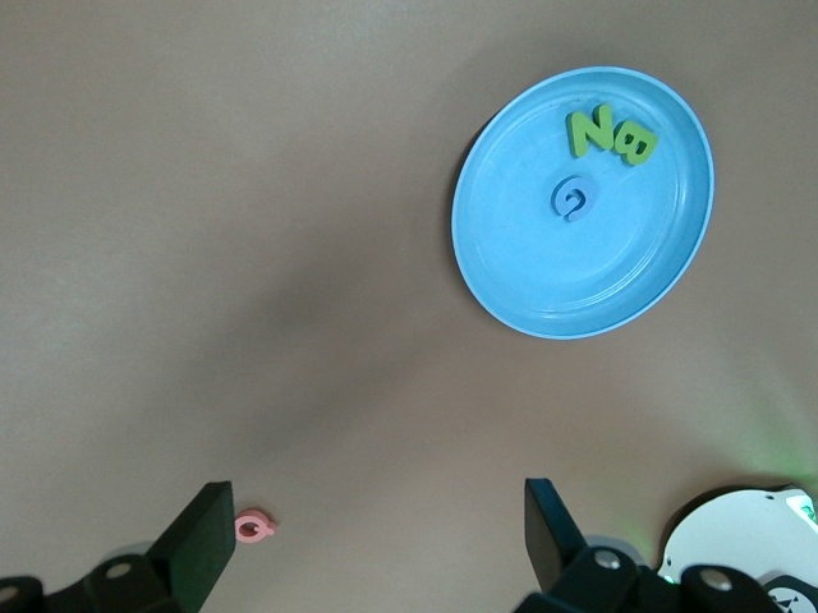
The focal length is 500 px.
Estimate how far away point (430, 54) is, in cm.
32.6
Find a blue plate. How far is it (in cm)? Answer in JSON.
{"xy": [575, 235], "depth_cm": 38.5}
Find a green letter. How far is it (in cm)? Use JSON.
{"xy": [583, 130], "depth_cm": 34.8}
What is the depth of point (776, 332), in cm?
45.3
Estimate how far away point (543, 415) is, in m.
0.459
